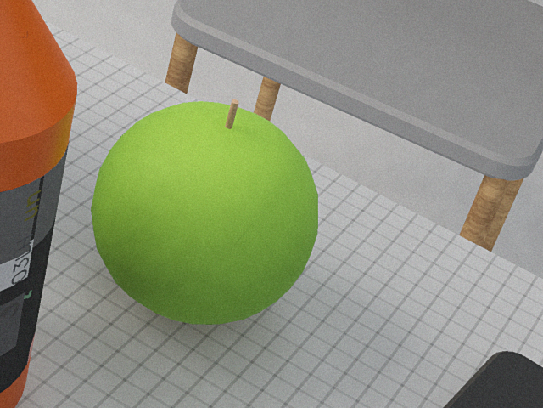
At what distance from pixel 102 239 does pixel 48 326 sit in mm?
37

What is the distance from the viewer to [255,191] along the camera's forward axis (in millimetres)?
399

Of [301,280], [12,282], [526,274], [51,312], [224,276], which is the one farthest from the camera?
[526,274]

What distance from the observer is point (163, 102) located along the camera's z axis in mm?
553

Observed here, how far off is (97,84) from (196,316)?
173 mm

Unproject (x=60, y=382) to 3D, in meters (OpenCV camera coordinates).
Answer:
(-0.069, 0.058, 0.403)

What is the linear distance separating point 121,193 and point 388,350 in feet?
0.394

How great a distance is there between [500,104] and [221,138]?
1.010 meters

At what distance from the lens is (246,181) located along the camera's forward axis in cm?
39.9

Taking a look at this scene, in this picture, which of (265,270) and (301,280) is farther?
(301,280)

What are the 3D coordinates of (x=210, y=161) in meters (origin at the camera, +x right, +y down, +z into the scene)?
(-0.020, -0.014, 0.399)

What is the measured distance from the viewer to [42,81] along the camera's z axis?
1.045ft

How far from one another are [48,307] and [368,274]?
0.131 m

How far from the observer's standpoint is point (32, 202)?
33.1 centimetres

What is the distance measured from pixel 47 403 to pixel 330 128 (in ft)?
5.798

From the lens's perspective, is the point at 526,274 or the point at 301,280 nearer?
the point at 301,280

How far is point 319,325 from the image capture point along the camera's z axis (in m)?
0.457

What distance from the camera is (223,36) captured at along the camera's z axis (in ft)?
4.439

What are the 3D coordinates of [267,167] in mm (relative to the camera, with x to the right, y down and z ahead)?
(-1, -12, 406)

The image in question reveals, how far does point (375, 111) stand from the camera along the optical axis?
4.321 ft

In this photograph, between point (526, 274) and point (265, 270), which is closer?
point (265, 270)

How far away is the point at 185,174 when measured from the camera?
1.301ft

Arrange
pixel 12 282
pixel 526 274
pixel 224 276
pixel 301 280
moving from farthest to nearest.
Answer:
1. pixel 526 274
2. pixel 301 280
3. pixel 224 276
4. pixel 12 282
